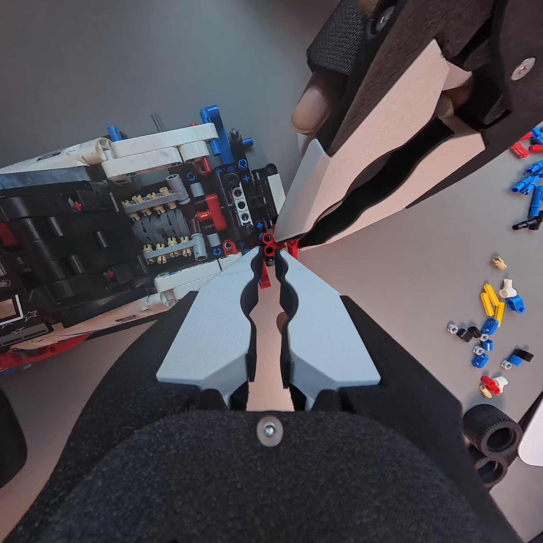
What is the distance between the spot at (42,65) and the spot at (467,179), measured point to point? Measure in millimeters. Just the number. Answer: 306
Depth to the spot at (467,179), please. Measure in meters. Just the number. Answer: 0.180
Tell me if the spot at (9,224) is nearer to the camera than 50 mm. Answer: No.
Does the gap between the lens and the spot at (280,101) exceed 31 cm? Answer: No.
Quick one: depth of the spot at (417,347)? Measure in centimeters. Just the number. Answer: 21.1
